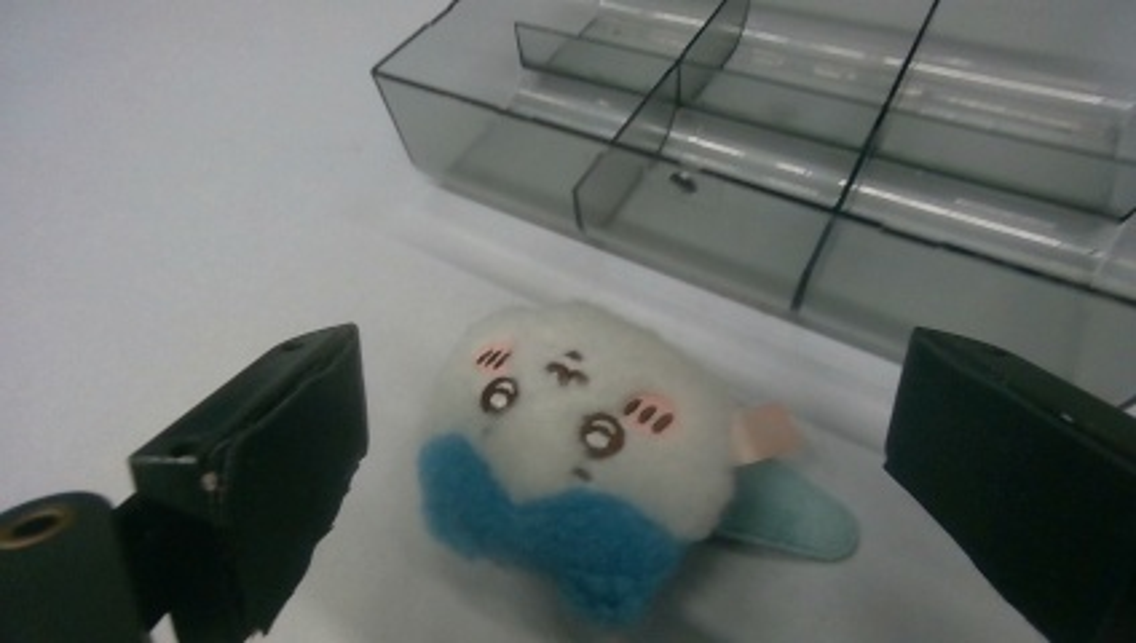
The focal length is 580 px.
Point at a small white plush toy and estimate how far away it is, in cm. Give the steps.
Location: (577, 448)
Endpoints: (439, 376), (710, 534)
Apparent span = sqrt((710 - 439)**2 + (534 - 376)**2) = 314 px
True span ~ 6.0 cm
Depth = focal length * true span / apparent span = 580 * 6.0 / 314 = 11.1 cm
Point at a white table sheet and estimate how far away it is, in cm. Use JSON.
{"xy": [202, 172], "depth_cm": 21.1}
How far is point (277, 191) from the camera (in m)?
0.20
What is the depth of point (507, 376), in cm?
11.2
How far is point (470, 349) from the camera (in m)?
0.12
